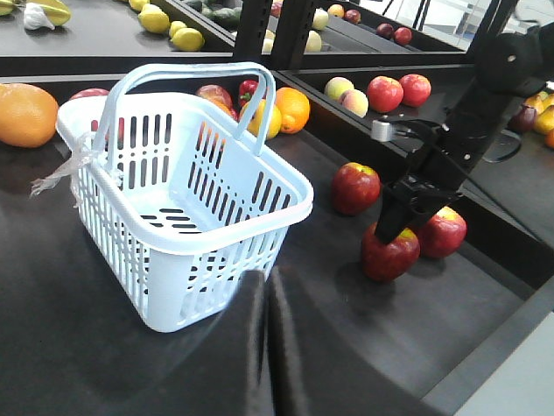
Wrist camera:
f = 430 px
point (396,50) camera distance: 70.1 in
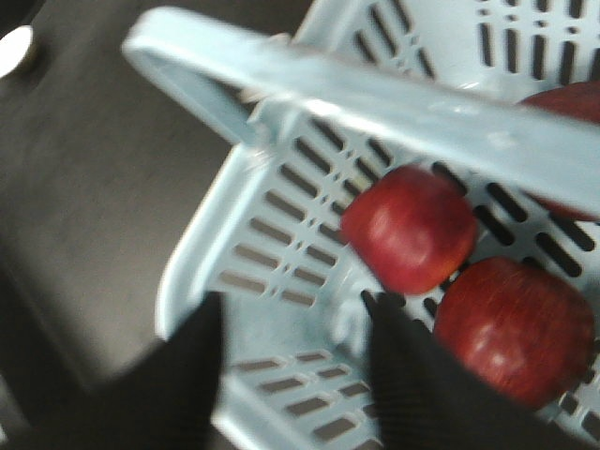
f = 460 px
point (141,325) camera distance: 16.9 in
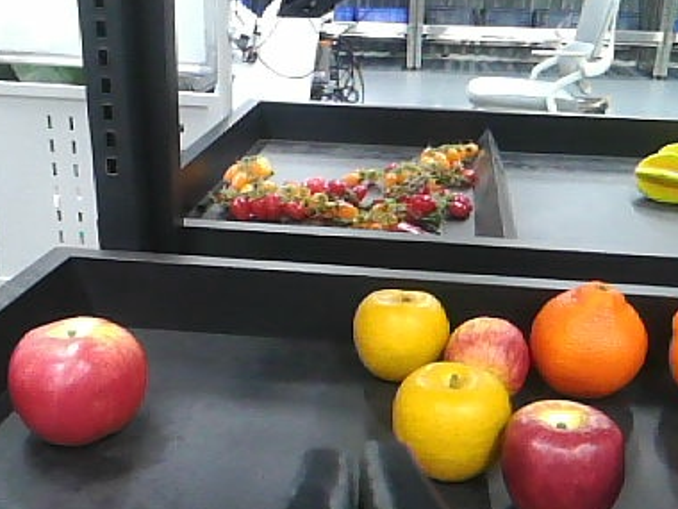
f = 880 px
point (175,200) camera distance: 35.5 in
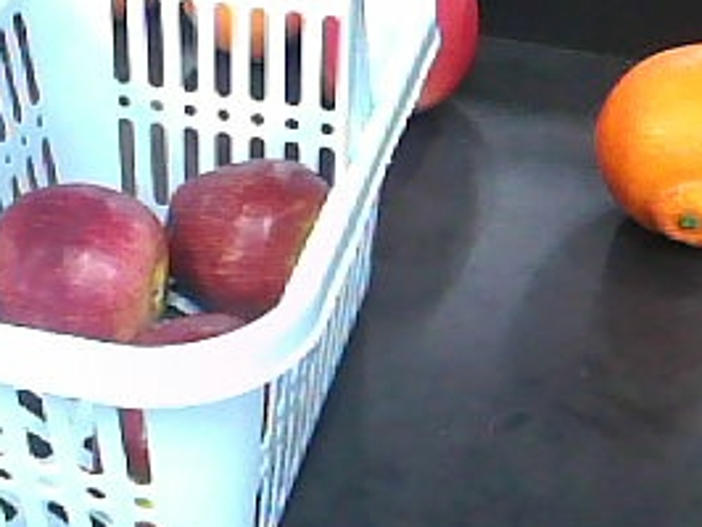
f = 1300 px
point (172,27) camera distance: 22.9 in
